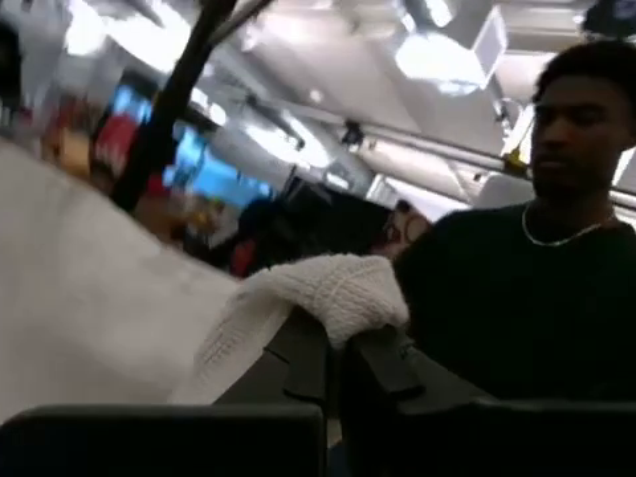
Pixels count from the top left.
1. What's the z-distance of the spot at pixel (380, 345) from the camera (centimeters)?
approx. 7.6 cm
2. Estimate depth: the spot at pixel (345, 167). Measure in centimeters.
approx. 453.1 cm
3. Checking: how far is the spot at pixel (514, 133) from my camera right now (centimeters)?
approx. 325.3 cm
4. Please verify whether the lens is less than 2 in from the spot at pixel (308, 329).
no
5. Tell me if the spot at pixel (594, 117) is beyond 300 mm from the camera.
yes
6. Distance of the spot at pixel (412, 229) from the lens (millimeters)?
approx. 1931 mm
